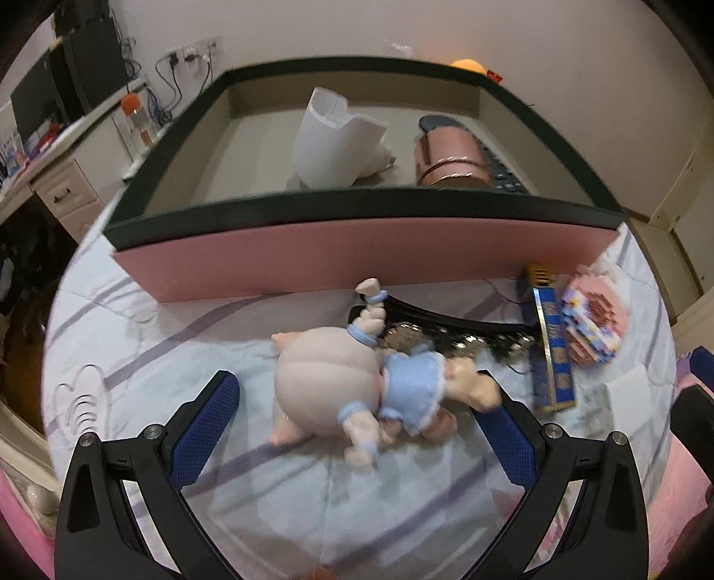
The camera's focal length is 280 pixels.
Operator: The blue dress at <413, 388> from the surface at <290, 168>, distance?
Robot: Around 163 mm.
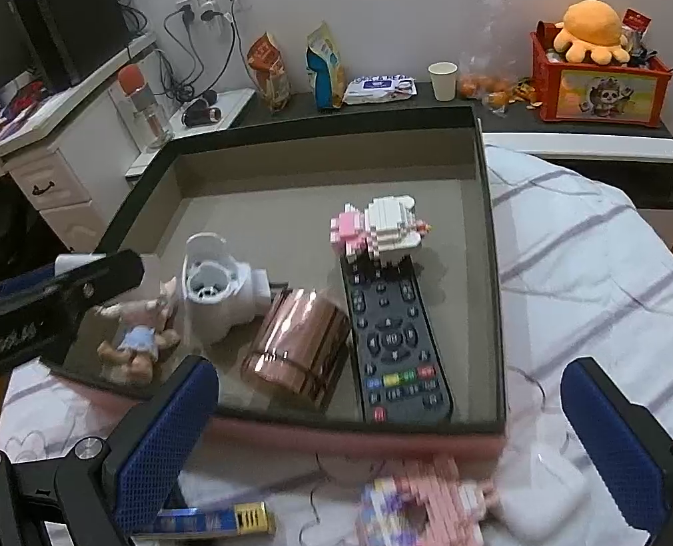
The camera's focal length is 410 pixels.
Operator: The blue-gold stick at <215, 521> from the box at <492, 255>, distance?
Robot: Around 197 mm.
